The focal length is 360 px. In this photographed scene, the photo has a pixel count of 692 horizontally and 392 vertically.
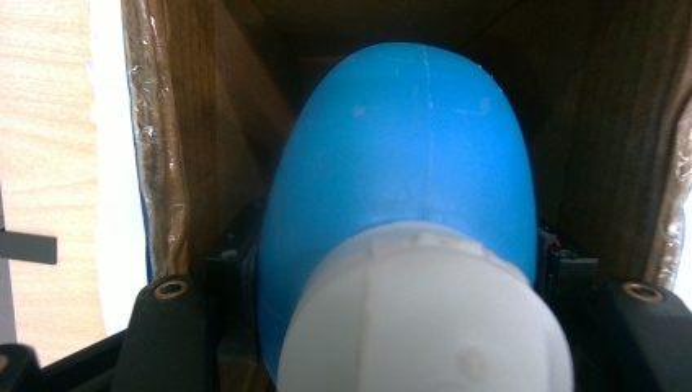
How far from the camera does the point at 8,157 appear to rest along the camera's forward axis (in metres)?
0.25

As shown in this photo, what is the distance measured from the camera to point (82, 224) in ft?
0.85

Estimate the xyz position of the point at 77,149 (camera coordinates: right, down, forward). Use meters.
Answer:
(-0.191, -0.034, 0.249)

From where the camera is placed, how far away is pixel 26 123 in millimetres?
248

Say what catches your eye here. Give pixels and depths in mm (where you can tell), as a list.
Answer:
- blue bottle (400, 164): 68 mm
- white cap (425, 319)
- cardboard box (203, 147)

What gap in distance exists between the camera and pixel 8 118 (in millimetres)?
248

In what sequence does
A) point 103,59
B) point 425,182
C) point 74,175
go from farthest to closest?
point 74,175 → point 103,59 → point 425,182

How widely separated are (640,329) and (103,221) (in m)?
0.29

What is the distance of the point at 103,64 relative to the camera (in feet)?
0.76

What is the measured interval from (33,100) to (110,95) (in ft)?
0.20

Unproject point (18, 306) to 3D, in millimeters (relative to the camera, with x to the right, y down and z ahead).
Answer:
(-254, 85, 273)

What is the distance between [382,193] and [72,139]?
273mm

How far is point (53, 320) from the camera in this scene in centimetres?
27.4

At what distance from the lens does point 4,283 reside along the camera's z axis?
0.27 metres

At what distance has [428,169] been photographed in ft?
0.23

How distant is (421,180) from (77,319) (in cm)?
31.8

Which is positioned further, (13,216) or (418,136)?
(13,216)

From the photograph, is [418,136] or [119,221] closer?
[418,136]
